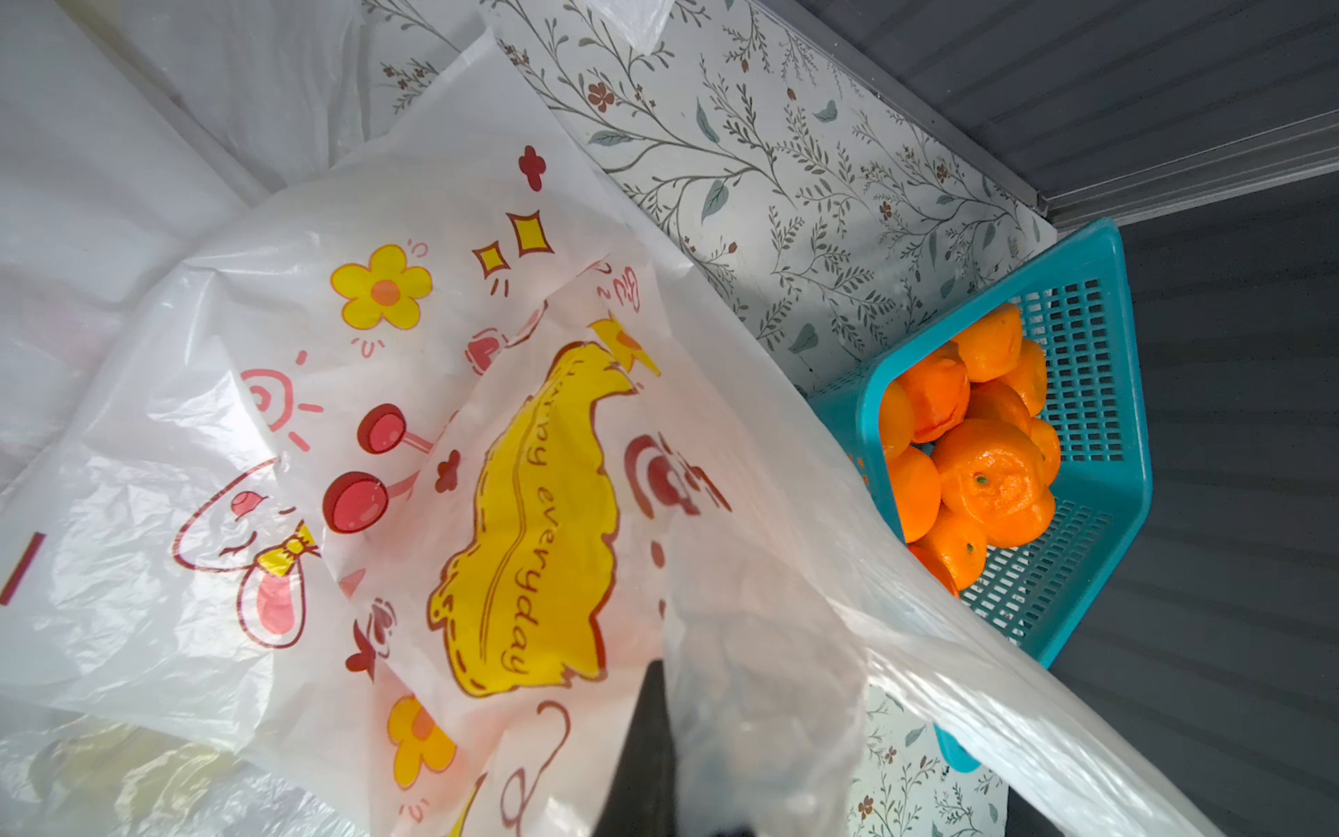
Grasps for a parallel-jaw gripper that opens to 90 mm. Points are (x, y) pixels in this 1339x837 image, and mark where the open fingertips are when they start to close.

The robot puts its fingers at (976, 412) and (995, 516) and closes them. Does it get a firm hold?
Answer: Yes

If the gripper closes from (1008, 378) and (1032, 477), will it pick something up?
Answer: No

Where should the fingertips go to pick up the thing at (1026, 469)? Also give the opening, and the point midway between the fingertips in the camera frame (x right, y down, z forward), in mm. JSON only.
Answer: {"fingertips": [[974, 528], [1008, 411]], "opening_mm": 88, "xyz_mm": [246, 37, 357]}

